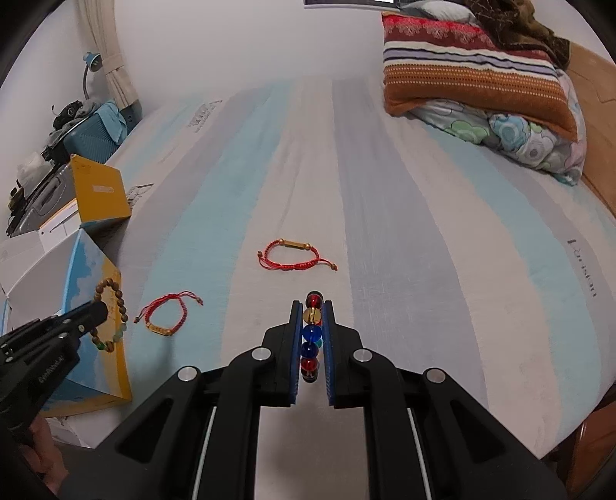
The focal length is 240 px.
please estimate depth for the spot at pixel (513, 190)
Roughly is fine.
41 centimeters

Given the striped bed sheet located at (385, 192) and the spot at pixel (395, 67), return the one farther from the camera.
the spot at pixel (395, 67)

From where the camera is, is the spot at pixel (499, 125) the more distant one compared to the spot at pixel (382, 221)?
yep

